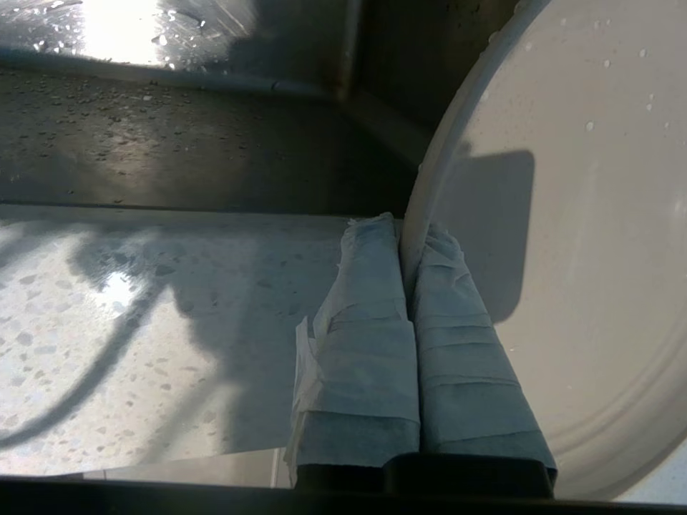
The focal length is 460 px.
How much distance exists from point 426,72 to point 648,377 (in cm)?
19.1

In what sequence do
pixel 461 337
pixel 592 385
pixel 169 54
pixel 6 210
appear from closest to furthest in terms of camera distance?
1. pixel 461 337
2. pixel 6 210
3. pixel 592 385
4. pixel 169 54

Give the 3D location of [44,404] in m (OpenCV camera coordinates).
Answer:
(-0.101, 0.049, 0.156)

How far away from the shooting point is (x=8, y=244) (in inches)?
5.30

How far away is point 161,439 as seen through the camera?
173 millimetres

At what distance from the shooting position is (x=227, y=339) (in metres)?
0.165

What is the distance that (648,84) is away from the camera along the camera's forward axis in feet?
0.530

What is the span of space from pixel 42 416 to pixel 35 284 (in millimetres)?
50

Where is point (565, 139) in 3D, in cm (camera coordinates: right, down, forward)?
(7.7, -4.1, 15.6)

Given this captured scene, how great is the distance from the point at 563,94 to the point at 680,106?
0.064 meters

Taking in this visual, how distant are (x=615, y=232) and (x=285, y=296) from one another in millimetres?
136

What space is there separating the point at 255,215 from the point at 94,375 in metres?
0.076

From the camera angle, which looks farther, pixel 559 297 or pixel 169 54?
pixel 169 54

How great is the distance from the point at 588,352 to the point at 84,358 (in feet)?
0.650

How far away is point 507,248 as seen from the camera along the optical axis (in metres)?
0.163

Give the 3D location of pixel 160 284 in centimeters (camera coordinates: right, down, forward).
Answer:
(-5.9, 0.9, 15.0)

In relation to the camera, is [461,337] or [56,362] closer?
[461,337]

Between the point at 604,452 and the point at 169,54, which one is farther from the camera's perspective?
the point at 169,54

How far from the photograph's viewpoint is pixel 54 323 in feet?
0.479

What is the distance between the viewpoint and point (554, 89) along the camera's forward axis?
14.4 centimetres

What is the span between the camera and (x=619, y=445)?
0.206m

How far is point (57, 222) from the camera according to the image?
13.8cm

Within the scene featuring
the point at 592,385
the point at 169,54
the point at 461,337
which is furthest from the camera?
the point at 169,54
